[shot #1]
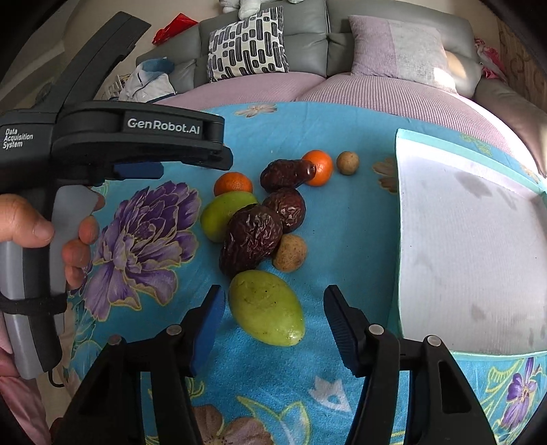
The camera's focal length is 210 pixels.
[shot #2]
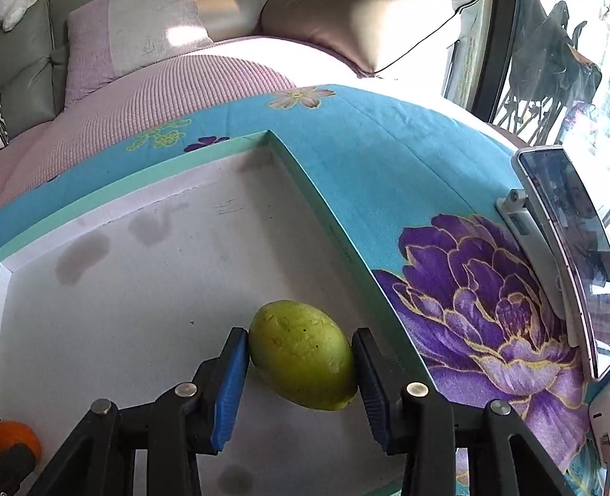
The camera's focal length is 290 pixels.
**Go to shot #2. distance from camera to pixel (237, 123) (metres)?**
0.284

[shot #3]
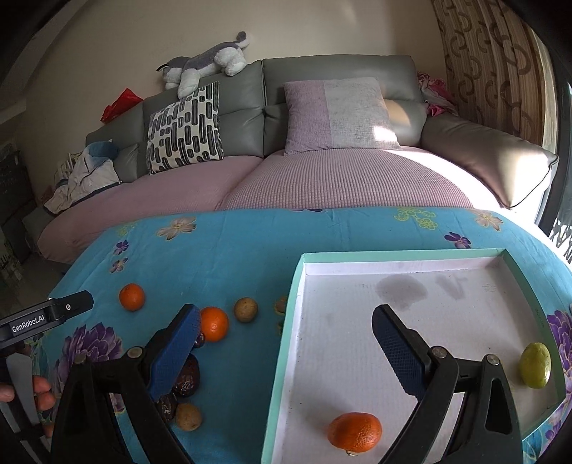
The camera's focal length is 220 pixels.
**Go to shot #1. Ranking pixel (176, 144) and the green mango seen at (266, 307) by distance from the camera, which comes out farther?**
green mango seen at (266, 307)

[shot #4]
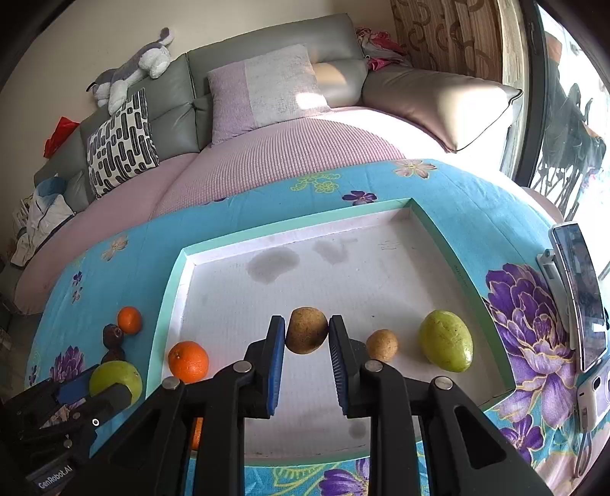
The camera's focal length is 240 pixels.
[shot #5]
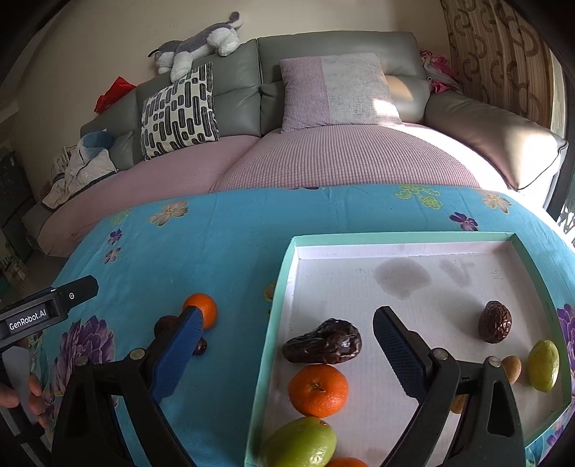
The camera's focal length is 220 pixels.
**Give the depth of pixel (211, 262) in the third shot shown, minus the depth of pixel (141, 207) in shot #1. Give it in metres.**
0.074

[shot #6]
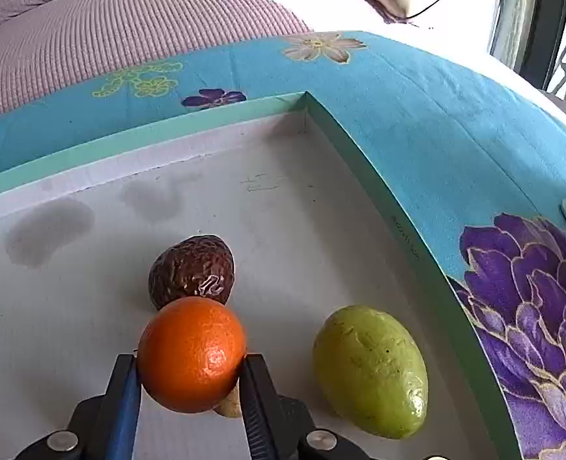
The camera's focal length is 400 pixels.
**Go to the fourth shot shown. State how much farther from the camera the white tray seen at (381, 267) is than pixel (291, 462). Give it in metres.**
0.107

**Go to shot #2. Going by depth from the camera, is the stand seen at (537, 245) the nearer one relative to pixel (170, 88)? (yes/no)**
yes

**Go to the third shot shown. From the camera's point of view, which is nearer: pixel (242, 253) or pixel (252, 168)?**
pixel (242, 253)

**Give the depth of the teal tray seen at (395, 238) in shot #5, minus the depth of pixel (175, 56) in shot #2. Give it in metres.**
-0.326

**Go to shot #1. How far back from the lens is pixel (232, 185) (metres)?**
0.183

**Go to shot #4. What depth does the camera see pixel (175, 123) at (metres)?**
0.771

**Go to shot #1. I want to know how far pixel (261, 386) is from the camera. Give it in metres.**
0.101

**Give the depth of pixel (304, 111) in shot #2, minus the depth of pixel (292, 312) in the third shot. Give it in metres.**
0.108

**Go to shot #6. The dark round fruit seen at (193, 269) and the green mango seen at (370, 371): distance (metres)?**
0.079

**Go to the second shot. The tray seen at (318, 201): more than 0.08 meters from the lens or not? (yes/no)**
yes

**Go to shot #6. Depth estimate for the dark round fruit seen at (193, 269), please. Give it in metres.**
0.156

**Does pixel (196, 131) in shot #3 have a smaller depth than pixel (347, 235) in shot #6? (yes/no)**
no

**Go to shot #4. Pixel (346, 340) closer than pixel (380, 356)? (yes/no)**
yes

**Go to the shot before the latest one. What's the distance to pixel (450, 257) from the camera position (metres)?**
0.199

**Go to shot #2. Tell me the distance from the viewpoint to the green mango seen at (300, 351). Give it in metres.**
0.101

